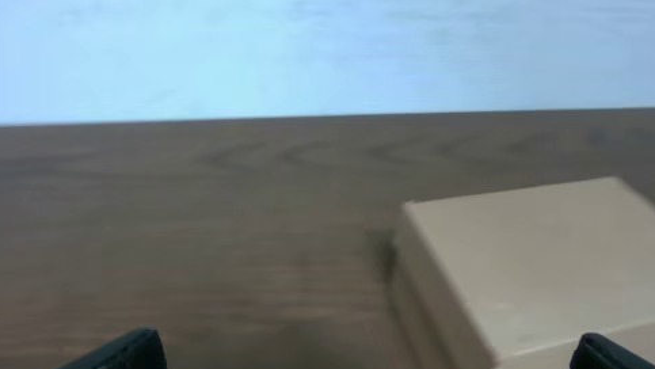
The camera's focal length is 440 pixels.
I'd like to know the distance between the box at [566, 274] and the pale wall at [334, 23]. In inches, please. Format: JSON
Answer: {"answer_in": 16.5}
Which of point [155, 231] and the box at [566, 274] is the camera farther from? Format: JSON
Answer: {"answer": "point [155, 231]"}
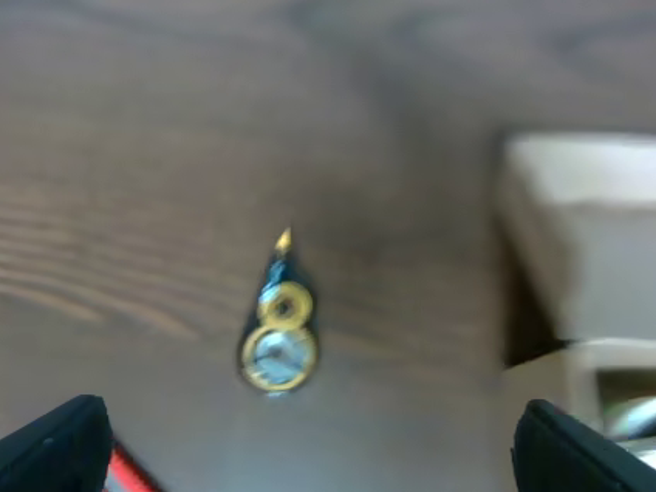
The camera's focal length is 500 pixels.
I'd like to know the distance between the worktop at [44, 155] and point [409, 133]. In inches, please. Format: JSON
Answer: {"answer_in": 10.0}
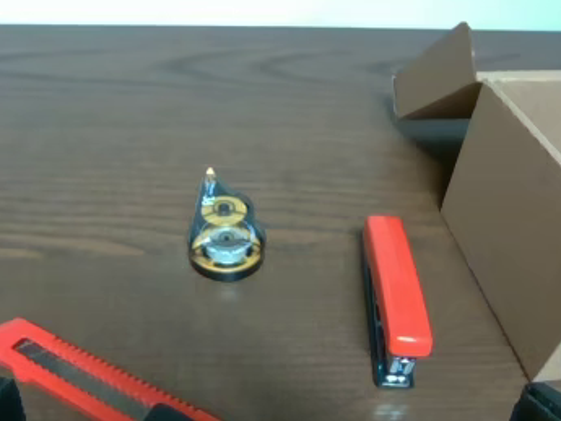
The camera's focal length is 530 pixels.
I'd like to know the distance between point [358, 291] and the stapler at [394, 303]. In inches, please. Format: JSON
Answer: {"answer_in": 2.3}
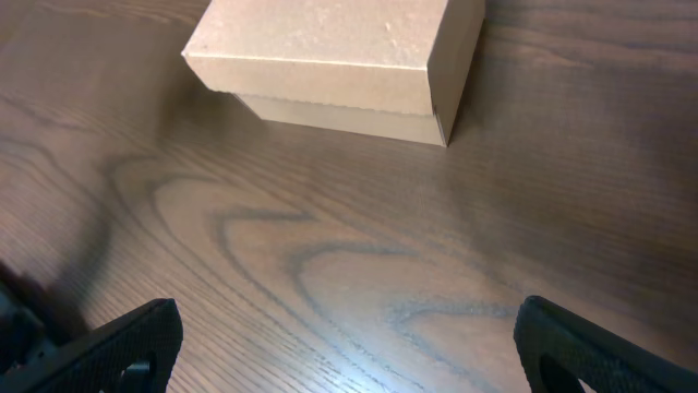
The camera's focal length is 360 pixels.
I'd like to know the distance between point [72, 50] and the box at [339, 55]. In inches, please. Format: JSON
Answer: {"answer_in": 23.1}
